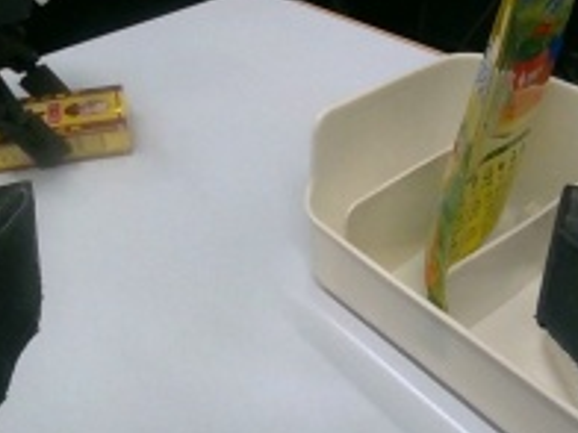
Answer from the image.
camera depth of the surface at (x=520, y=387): 10.0 in.
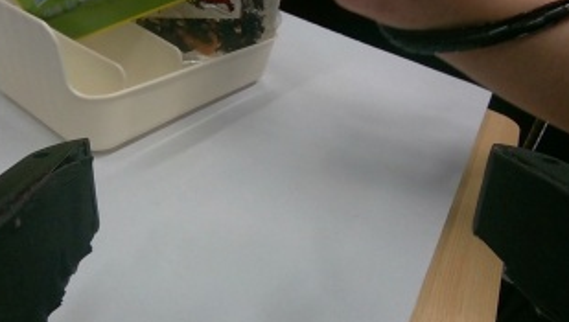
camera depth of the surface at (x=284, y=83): 16.5 in.
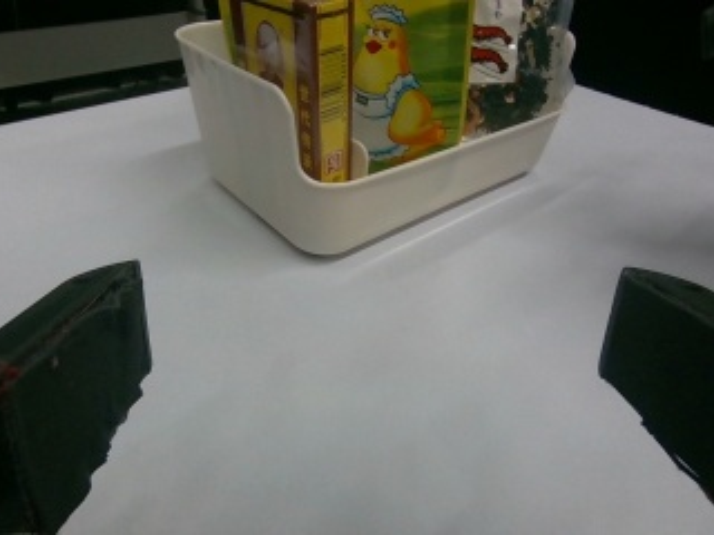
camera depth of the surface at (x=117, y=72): 74.0 in.
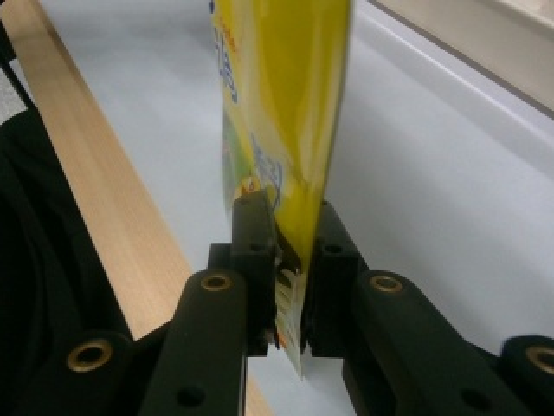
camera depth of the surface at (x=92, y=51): 12.5 in.
